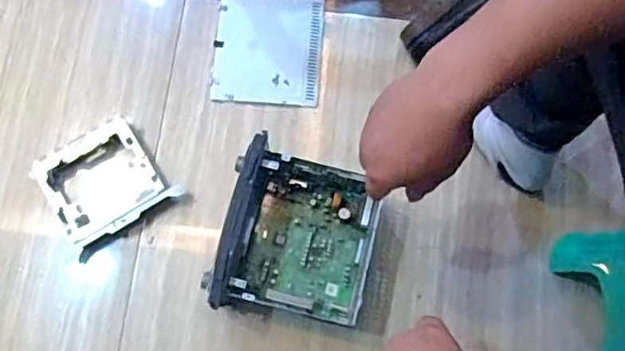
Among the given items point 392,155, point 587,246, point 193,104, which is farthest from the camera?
point 193,104

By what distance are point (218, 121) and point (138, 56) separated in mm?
153

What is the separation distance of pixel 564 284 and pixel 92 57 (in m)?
0.730

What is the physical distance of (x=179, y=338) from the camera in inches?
29.89

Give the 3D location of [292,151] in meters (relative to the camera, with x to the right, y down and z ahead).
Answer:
(-0.029, -0.035, 0.828)

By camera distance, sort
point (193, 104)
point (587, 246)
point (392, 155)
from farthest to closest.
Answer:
point (193, 104) → point (587, 246) → point (392, 155)

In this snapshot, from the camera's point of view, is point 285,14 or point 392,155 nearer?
point 392,155

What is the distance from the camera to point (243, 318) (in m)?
0.764

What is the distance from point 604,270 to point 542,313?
4.92 inches

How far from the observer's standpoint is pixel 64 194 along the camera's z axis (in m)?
0.792

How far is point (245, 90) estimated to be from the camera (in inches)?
33.28

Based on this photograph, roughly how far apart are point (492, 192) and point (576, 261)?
14.8cm

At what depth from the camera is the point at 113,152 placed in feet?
2.640

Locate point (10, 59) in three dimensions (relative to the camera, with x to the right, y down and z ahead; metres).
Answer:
(-0.436, -0.168, 0.837)

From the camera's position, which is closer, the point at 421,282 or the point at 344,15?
the point at 421,282

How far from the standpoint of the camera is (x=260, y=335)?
0.760 m

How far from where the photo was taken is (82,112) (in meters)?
0.812

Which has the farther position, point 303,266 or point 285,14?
point 285,14

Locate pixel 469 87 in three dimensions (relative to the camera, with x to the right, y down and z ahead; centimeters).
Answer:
(10.2, -5.7, 37.6)

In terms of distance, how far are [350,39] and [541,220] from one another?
377 mm

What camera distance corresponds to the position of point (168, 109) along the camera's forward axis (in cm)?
83.1

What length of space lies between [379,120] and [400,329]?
0.412 m

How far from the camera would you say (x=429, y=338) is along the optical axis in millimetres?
426
